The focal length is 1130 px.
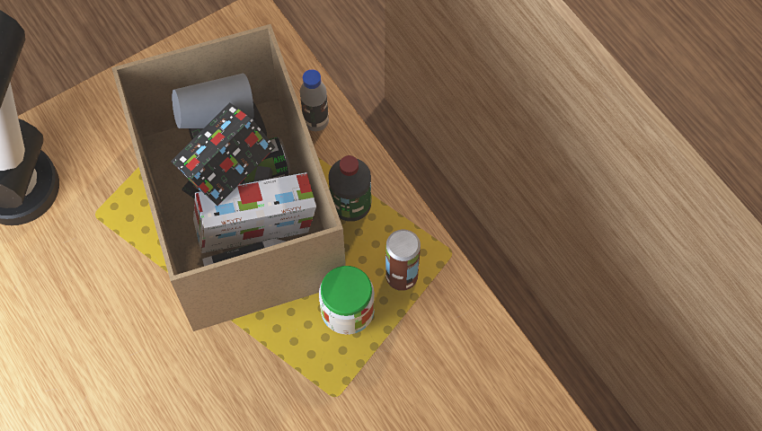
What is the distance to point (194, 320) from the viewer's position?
1779 millimetres

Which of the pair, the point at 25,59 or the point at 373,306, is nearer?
the point at 373,306

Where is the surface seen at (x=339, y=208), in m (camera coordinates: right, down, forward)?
(-0.069, -0.011, 1.870)

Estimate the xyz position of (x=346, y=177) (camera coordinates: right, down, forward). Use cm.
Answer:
(-5.5, -6.1, 179.8)

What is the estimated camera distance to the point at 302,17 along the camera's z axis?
2.890 metres

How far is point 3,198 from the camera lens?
5.989 feet

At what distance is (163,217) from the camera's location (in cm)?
184.6

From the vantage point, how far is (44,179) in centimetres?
189.8

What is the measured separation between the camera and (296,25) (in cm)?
288.0

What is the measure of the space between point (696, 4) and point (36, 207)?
1807mm

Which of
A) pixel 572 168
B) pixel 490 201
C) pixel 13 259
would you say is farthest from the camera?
pixel 490 201

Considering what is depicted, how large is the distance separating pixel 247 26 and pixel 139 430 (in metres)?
0.763

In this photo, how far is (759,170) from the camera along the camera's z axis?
2706 mm

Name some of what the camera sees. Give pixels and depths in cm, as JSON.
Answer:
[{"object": "jar", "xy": [347, 300], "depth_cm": 174.0}, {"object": "cup", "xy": [210, 101], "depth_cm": 172.5}]

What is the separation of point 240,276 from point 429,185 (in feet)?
3.496

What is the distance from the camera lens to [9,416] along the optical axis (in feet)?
5.781

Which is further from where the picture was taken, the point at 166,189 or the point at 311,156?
the point at 166,189

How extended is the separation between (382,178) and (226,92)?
339 millimetres
